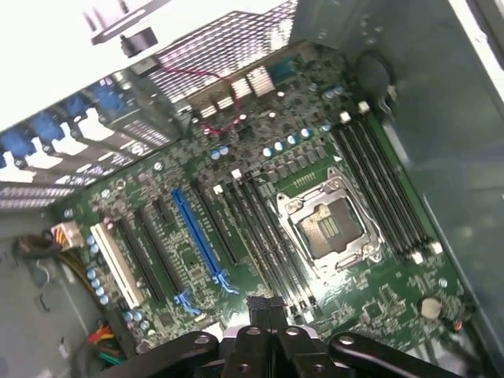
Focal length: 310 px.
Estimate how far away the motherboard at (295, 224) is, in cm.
30.4
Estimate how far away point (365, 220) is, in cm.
30.2
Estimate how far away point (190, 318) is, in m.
0.30
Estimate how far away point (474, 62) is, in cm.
16.2
